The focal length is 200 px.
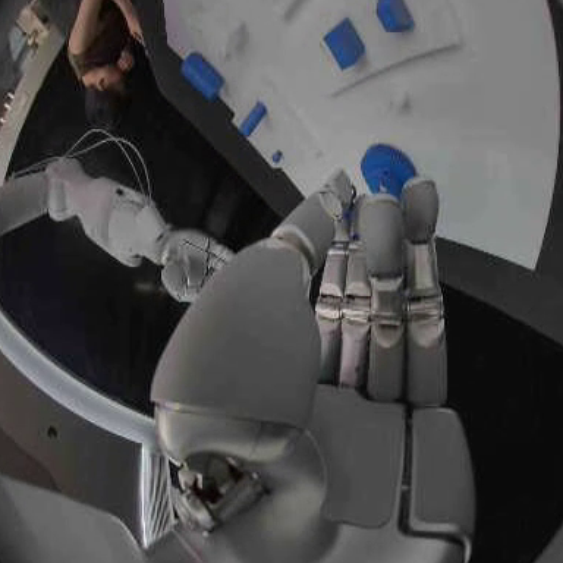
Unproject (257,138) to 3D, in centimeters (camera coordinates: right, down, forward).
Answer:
(-4.3, -18.7, 29.1)

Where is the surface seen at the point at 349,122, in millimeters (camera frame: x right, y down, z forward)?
(62, -119, 154)

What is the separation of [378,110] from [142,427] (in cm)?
198.4

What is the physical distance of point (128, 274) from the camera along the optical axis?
109.1cm

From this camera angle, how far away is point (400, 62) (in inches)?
2.98

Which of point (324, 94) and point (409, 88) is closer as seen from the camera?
point (409, 88)

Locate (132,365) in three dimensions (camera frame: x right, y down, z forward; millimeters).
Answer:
(-1142, 524, 1243)

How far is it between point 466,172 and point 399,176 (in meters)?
0.058

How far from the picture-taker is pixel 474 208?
11.2 cm

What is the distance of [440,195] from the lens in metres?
0.138

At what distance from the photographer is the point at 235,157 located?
0.542 meters

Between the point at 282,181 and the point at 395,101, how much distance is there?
0.369 metres

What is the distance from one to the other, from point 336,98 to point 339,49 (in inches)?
2.64

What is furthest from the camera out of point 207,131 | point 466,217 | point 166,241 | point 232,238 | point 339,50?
point 232,238

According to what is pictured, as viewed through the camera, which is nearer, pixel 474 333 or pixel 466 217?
pixel 466 217

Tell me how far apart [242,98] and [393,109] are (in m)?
0.229

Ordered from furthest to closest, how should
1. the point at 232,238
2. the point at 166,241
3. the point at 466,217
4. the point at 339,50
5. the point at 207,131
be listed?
the point at 232,238 → the point at 207,131 → the point at 166,241 → the point at 466,217 → the point at 339,50

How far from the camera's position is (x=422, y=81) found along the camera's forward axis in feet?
0.253

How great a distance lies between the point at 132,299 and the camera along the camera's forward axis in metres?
1.144

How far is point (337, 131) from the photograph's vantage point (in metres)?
0.174

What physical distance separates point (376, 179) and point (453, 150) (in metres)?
0.077

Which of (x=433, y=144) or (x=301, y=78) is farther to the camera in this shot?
(x=301, y=78)

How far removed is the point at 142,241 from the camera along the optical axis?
30.1 cm
